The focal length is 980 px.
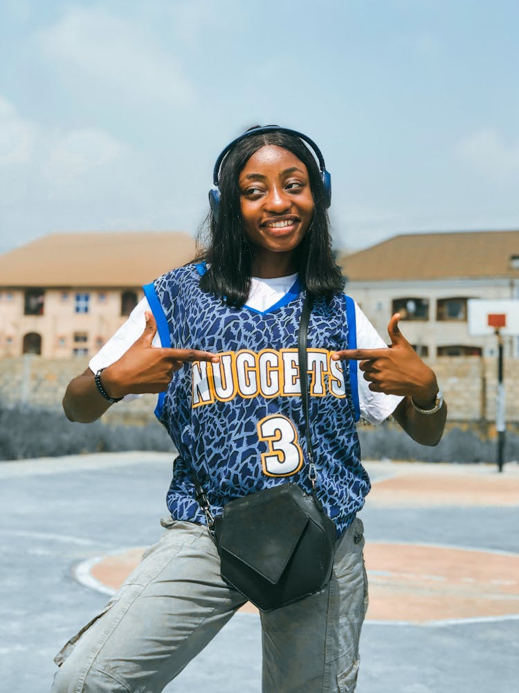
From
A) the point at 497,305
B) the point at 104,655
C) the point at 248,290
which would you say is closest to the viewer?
the point at 104,655

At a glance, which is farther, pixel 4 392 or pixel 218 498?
pixel 4 392

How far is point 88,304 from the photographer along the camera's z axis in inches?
2500

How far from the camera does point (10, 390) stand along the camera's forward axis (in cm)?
3003

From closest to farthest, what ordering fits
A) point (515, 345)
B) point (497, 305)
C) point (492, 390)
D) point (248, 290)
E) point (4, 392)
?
point (248, 290), point (497, 305), point (492, 390), point (4, 392), point (515, 345)

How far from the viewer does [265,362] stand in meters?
2.66

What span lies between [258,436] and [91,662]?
2.29 ft

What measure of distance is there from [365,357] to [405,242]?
184 feet

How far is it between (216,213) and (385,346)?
65 centimetres

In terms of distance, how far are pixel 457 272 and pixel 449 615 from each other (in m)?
49.4

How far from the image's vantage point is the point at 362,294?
55469 millimetres

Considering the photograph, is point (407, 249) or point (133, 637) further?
point (407, 249)

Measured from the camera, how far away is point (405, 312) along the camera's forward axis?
55.4m

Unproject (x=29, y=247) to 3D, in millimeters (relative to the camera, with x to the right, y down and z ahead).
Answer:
(-16712, -7162, 71312)

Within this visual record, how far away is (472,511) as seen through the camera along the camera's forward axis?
10977 mm

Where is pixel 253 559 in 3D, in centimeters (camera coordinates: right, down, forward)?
(-1, 54, 250)

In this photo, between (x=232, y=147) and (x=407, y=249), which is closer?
(x=232, y=147)

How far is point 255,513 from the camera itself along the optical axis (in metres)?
2.50

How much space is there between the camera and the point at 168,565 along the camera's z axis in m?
2.53

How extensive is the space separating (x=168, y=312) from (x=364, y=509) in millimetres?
8331

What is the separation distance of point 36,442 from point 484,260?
132 feet

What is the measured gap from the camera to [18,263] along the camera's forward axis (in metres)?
67.9

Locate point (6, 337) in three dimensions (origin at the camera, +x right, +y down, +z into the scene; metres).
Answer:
(-16.62, -0.57, 64.50)
